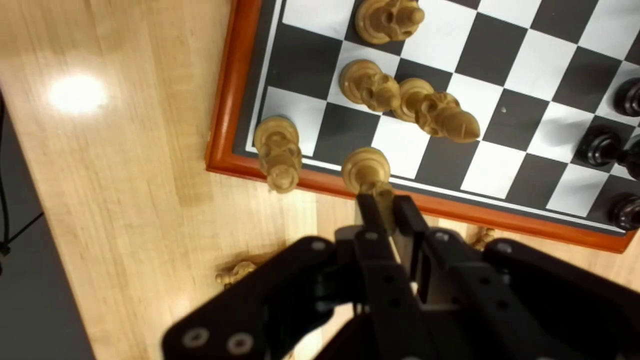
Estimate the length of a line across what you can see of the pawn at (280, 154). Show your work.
Real size ≈ 2.3 cm
Edge pixels: (259, 159), (300, 150)
Apparent size = sqrt((300 - 259)^2 + (159 - 150)^2) = 42 px
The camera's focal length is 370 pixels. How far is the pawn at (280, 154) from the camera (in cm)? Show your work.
Depth = focal length * real size / apparent size = 370 * 2.3 / 42 = 20.3 cm
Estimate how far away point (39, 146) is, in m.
0.265
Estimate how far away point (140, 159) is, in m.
0.276
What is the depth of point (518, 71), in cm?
25.4
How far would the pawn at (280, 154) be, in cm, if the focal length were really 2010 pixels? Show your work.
Depth = focal length * real size / apparent size = 2010 * 2.3 / 42 = 110.1 cm
